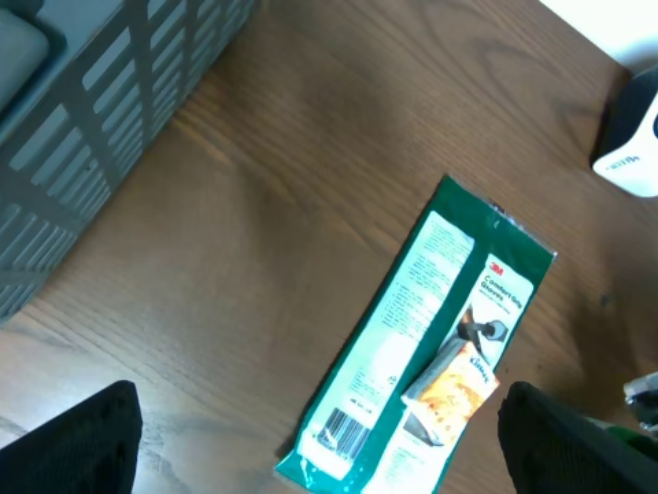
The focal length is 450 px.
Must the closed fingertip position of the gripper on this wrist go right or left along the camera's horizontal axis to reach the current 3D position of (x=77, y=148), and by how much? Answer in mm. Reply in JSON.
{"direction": "left", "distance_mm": 101}

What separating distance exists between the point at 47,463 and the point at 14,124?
0.329ft

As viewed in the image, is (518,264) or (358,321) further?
(518,264)

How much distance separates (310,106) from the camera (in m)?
0.40

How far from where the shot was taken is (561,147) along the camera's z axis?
0.48m

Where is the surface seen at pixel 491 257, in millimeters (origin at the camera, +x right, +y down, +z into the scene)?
(154, 10, 426)

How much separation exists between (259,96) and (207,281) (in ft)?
0.55

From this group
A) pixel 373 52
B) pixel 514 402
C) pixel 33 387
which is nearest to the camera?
pixel 514 402

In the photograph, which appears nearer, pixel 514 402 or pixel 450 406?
pixel 514 402

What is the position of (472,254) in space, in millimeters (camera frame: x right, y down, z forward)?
(134, 7, 420)

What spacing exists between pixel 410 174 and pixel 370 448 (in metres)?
0.24

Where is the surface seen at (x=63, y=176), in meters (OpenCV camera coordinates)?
(-0.113, -0.030, 0.188)

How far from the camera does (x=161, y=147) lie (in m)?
0.36

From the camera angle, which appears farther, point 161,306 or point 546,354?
point 546,354

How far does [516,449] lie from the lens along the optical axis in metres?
0.09

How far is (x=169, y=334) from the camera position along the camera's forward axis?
1.131ft

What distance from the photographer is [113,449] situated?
8.2 cm

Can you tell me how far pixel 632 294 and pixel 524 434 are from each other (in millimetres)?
496

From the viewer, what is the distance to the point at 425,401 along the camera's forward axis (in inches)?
13.95

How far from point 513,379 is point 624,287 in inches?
6.85

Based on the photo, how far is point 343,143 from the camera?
406 mm

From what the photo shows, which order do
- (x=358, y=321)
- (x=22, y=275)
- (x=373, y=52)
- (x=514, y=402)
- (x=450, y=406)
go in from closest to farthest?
(x=514, y=402) → (x=22, y=275) → (x=450, y=406) → (x=358, y=321) → (x=373, y=52)

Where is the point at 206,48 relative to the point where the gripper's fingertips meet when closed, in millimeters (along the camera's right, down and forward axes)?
(-75, -158, 182)

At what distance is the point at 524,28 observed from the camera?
1.592 ft

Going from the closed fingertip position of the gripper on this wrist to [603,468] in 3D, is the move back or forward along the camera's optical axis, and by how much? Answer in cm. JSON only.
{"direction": "back", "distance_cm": 3.2}

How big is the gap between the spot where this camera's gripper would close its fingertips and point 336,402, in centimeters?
28.4

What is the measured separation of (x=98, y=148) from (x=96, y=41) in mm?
82
